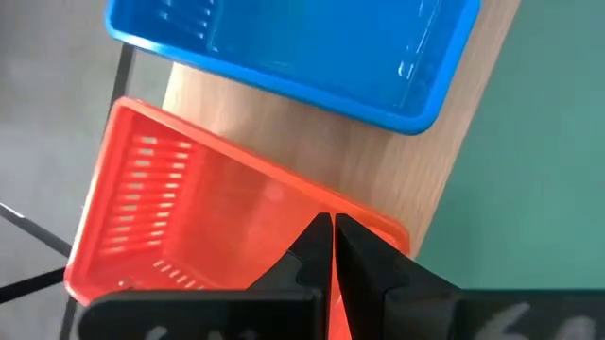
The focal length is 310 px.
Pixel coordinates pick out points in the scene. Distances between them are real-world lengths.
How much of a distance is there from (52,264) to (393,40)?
6.521 feet

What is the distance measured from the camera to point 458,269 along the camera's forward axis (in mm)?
194

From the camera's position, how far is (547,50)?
0.177 metres

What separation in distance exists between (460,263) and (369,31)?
0.501 ft

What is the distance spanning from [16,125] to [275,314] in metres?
2.202

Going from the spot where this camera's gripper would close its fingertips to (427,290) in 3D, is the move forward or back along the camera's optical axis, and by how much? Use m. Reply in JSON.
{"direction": "back", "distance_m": 0.052}

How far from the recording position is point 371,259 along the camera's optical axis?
71 mm

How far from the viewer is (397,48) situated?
168 mm

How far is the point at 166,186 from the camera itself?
20.1cm

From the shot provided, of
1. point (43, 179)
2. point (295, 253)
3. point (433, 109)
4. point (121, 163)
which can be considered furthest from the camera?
point (43, 179)

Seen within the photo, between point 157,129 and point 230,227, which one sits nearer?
point 157,129

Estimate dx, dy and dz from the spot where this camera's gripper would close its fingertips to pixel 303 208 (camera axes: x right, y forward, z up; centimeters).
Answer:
(-1.1, 7.9, -0.3)

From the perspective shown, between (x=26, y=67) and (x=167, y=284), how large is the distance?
199.9 cm

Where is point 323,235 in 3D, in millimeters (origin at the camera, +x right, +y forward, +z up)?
(5, 85, -17)

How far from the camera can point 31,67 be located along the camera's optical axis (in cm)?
154.2

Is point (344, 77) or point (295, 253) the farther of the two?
point (344, 77)

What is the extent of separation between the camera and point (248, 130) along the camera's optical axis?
0.645 feet

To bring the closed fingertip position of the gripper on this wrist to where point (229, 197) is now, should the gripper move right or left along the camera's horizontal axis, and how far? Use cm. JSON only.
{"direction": "left", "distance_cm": 6.1}

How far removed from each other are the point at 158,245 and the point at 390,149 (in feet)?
0.555

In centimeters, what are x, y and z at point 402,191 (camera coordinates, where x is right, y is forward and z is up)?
(5.2, 16.4, -1.0)

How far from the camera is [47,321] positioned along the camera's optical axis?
150.2cm

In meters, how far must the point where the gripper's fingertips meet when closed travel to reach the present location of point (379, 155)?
0.071

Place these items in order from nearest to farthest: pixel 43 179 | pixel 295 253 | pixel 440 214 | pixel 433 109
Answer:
1. pixel 295 253
2. pixel 433 109
3. pixel 440 214
4. pixel 43 179

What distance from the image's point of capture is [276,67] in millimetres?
190

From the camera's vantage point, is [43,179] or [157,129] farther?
[43,179]

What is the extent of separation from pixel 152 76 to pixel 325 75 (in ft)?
4.321

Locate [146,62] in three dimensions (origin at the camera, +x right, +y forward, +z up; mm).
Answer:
(-671, 1282, 465)
